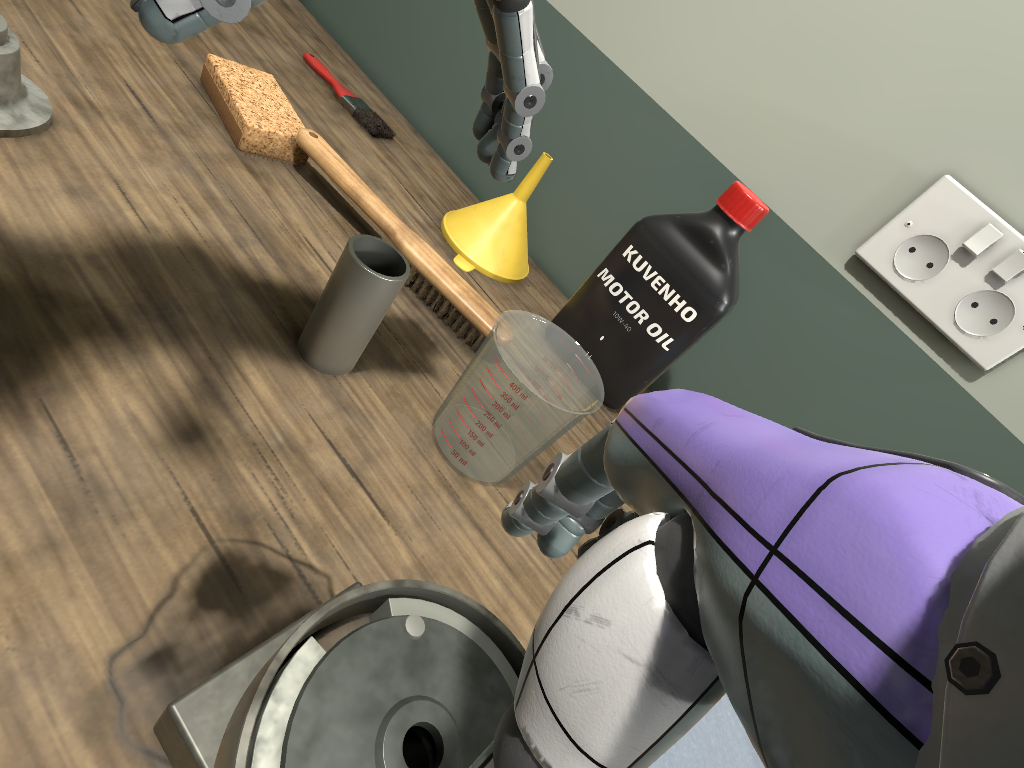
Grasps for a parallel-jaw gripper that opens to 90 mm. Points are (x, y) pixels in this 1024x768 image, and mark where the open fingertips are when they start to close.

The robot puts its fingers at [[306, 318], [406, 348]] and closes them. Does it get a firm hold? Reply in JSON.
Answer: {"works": false, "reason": "misses"}

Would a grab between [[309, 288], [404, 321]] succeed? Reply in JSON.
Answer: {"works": true}

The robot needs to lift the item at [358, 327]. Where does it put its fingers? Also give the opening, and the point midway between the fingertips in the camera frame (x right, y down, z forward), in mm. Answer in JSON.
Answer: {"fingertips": [[314, 267], [403, 317]], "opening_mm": 62, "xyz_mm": [-97, -58, 351]}

